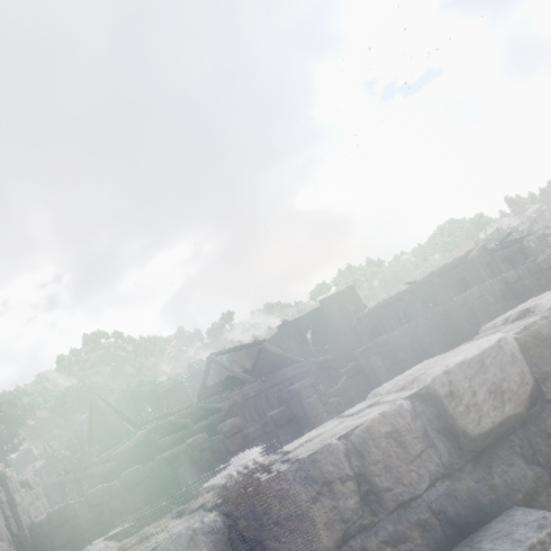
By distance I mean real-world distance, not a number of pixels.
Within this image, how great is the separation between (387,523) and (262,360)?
38497mm

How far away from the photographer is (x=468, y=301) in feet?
75.4

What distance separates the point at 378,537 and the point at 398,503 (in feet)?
0.62

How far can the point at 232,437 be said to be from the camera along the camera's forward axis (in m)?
16.1

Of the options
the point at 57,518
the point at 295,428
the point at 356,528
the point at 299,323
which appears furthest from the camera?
the point at 299,323

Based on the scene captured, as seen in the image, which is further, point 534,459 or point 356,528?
point 534,459

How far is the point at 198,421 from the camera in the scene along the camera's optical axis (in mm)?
29691

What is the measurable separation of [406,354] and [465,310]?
10.9ft

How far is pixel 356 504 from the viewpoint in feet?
7.94

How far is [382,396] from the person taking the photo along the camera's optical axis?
3122 millimetres

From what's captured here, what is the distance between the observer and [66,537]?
13925 mm

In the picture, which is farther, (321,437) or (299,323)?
(299,323)

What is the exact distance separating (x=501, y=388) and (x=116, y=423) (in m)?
29.3

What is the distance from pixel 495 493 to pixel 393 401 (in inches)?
25.8

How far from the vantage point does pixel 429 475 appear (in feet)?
8.40

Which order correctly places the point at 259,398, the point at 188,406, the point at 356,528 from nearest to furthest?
1. the point at 356,528
2. the point at 259,398
3. the point at 188,406

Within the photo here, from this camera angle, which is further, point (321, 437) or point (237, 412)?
point (237, 412)

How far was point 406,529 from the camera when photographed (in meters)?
2.44

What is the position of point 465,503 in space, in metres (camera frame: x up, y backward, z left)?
(-1.14, -2.56, -0.94)

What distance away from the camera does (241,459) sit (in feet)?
8.74

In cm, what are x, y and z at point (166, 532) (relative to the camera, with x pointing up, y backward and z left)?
(-123, -232, 52)

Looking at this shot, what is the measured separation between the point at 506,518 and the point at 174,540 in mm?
1559

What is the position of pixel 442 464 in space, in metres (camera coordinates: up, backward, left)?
(-0.96, -2.60, -0.83)
